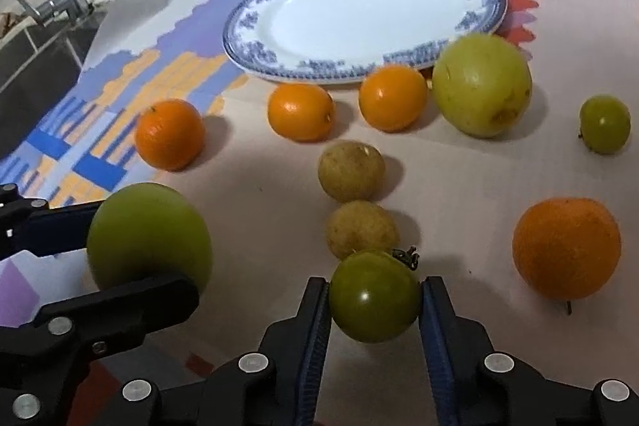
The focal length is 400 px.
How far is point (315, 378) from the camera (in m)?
0.082
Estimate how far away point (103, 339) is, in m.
0.083
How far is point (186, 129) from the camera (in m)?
0.192
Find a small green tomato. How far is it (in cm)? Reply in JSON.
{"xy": [374, 296], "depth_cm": 10.3}
